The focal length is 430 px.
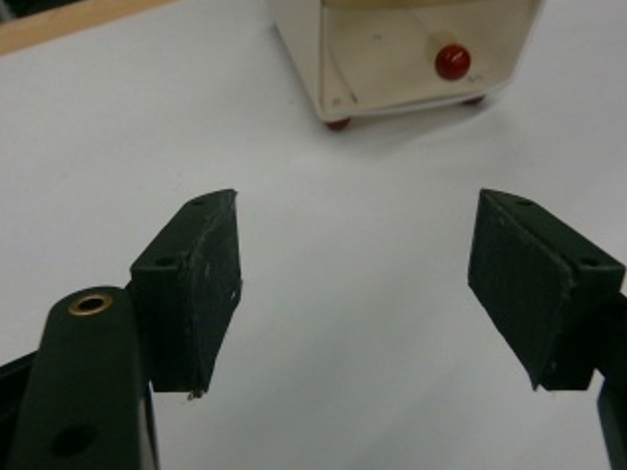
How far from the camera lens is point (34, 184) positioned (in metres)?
0.241

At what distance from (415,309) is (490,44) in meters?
0.157

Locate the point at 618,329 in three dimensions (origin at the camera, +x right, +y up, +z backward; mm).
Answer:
(53, -16, -72)

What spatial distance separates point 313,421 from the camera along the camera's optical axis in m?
0.164

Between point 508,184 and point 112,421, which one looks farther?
point 508,184

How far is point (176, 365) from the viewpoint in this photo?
8.1 centimetres

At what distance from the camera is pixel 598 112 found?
0.908 ft

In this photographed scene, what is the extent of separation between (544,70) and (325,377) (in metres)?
0.275

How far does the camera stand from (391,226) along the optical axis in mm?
220

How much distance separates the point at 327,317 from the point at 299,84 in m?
0.176

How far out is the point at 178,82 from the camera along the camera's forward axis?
29.9cm

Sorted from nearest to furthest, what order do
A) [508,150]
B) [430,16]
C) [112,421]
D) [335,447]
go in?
[112,421], [335,447], [430,16], [508,150]

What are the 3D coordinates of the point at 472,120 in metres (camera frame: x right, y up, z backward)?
(0.102, 0.073, -0.272)

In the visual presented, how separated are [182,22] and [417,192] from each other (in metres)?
0.248

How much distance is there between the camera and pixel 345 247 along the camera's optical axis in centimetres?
21.3

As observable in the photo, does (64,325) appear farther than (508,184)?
No

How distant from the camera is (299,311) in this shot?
0.630ft

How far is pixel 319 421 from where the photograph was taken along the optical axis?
164mm

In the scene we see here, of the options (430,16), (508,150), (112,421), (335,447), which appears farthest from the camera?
(508,150)

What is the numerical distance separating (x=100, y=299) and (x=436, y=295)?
152 millimetres

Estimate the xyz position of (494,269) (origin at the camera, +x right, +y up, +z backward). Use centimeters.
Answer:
(4.2, -0.8, -9.9)

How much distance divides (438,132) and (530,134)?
0.057 meters

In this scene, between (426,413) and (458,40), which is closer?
(426,413)
